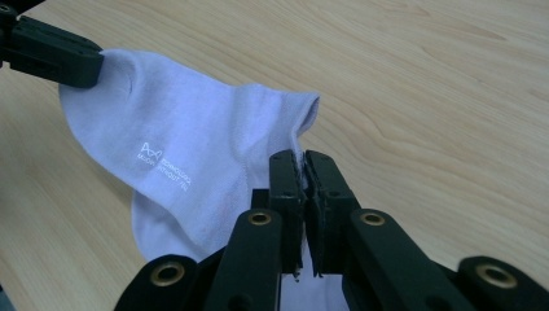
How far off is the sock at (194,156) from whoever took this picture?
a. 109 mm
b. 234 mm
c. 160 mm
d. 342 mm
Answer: c. 160 mm
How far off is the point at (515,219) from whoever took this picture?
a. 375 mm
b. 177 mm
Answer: b. 177 mm
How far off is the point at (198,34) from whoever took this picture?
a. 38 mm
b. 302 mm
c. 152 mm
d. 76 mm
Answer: b. 302 mm
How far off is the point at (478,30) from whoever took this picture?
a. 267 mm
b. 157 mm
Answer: a. 267 mm
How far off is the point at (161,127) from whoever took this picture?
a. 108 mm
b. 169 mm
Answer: b. 169 mm
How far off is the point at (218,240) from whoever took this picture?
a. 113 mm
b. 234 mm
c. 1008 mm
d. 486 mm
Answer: a. 113 mm
